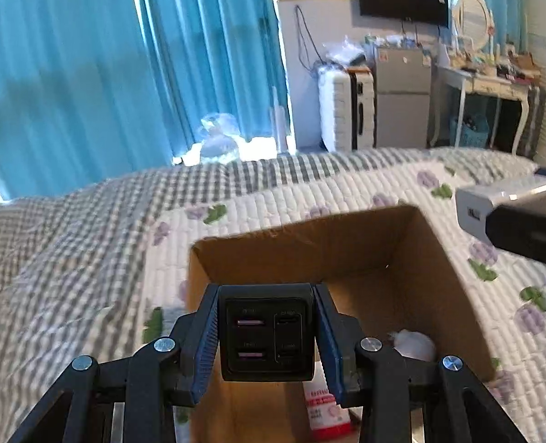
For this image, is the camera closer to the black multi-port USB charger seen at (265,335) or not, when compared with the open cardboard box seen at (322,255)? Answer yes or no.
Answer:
Yes.
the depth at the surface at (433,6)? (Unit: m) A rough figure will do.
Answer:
It's roughly 1.30 metres from the lens.
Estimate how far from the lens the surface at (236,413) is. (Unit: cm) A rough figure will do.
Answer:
Estimated at 22 centimetres.
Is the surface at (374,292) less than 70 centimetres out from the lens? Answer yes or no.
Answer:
Yes.
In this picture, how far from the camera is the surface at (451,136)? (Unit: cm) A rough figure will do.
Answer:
Approximately 170 centimetres.
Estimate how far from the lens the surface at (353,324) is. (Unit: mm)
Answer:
Looks like 83 millimetres.
